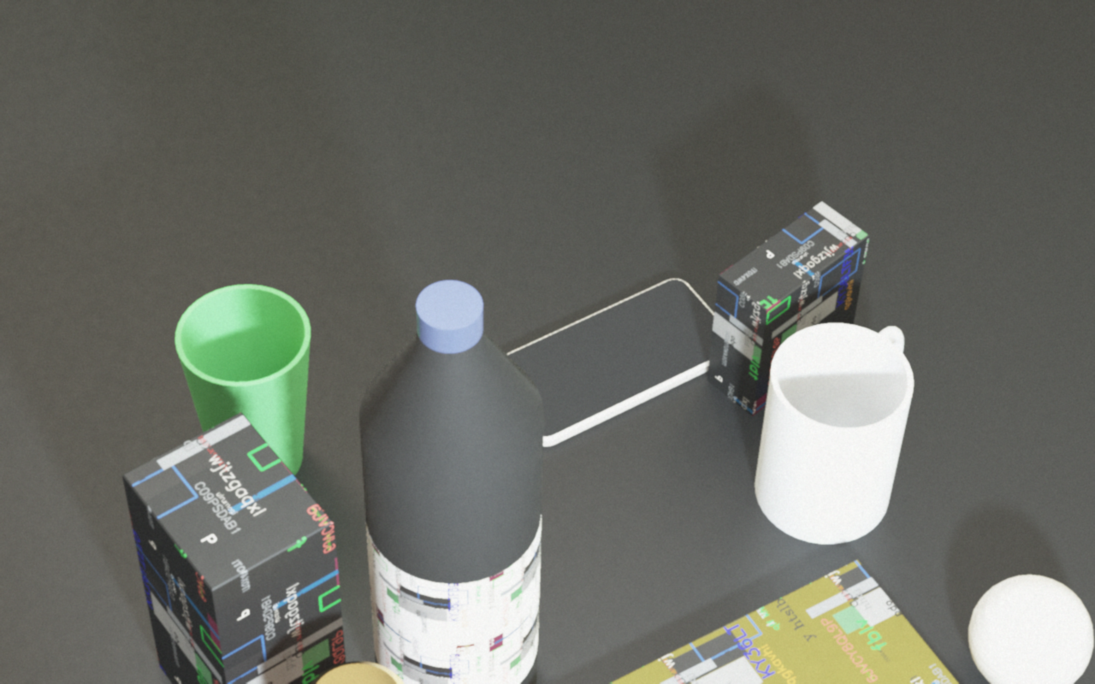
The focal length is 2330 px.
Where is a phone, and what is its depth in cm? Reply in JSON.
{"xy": [618, 357], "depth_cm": 142.6}
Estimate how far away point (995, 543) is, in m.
1.35
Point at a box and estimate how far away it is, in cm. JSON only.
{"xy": [235, 563], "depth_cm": 111.7}
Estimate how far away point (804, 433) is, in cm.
128.0
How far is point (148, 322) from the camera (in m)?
1.45
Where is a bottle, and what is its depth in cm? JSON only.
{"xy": [453, 501], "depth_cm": 108.5}
